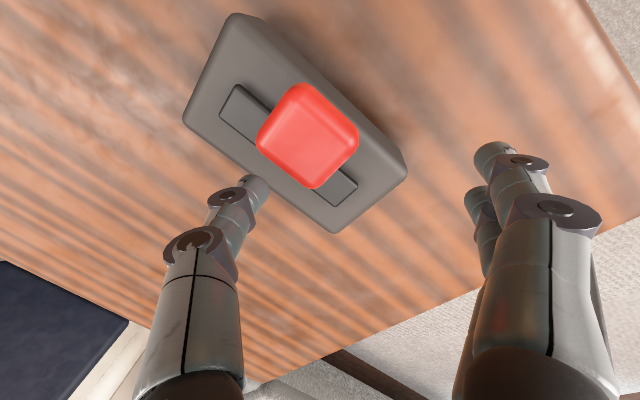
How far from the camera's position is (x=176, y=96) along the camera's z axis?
224 millimetres

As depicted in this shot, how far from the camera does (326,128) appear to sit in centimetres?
11.5

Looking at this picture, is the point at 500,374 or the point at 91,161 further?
the point at 91,161

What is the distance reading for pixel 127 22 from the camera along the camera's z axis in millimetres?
197

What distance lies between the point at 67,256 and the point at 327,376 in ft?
4.909

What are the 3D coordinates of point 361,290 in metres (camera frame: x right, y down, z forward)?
(0.057, 0.125, 0.335)

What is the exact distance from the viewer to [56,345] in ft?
2.783

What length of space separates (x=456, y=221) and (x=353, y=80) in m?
0.176

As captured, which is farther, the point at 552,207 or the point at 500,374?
the point at 552,207

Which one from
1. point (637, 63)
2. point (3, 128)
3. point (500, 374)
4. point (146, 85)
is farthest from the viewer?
point (637, 63)

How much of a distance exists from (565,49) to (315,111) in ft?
0.630

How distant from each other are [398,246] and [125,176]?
0.329 metres

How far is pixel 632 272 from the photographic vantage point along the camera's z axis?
1141mm

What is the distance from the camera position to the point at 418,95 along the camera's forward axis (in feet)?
0.644

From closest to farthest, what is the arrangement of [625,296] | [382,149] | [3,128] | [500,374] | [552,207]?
[500,374] → [552,207] → [382,149] → [3,128] → [625,296]

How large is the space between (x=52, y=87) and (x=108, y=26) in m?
0.099

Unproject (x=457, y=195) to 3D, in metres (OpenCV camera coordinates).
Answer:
(0.135, -0.004, 0.239)

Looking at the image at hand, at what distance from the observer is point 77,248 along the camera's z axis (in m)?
0.373

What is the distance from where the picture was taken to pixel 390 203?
0.833ft

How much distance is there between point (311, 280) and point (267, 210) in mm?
125

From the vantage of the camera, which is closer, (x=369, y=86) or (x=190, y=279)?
(x=190, y=279)

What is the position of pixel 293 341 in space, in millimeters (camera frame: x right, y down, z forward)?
(-47, 253, 435)

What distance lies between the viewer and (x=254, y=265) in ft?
1.107
